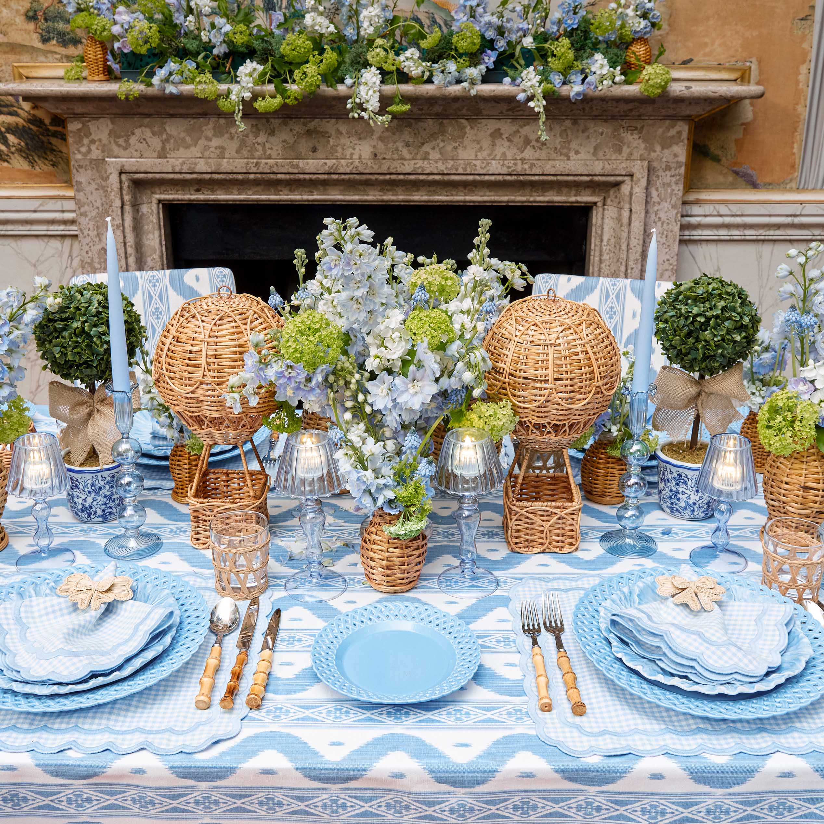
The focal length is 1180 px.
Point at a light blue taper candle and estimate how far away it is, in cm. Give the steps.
Position in the image: (115, 318)
Opposite edges: (109, 217), (122, 391)
Size in the image = sqrt((122 - 109)**2 + (391 - 217)**2) = 174 px
Real size ~ 28.1 cm
Depth = focal length * real size / size in the image = 1180 * 28.1 / 174 = 190.6 cm
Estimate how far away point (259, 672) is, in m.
1.625
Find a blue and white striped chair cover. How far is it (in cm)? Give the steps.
Position in the image: (164, 292)
Opposite edges: (71, 283), (233, 284)
Size in the image = sqrt((233 - 71)**2 + (284 - 283)**2) = 162 px
Real size ~ 42.2 cm
Depth = focal length * real size / size in the image = 1180 * 42.2 / 162 = 307.4 cm
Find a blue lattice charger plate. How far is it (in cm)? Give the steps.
Position in the image: (395, 653)
Opposite edges: (311, 653), (480, 652)
Size in the image = sqrt((480 - 311)**2 + (653 - 652)**2) = 169 px
Real size ~ 24.0 cm
Depth = focal length * real size / size in the image = 1180 * 24.0 / 169 = 167.6 cm
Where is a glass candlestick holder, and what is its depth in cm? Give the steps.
Position in the image: (129, 487)
Opposite edges: (121, 391), (134, 560)
Size in the image = sqrt((134 - 121)**2 + (560 - 391)**2) = 169 px
Real size ~ 28.0 cm
Depth = focal length * real size / size in the image = 1180 * 28.0 / 169 = 195.5 cm
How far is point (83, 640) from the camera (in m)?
1.649
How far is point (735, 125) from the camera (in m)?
4.204
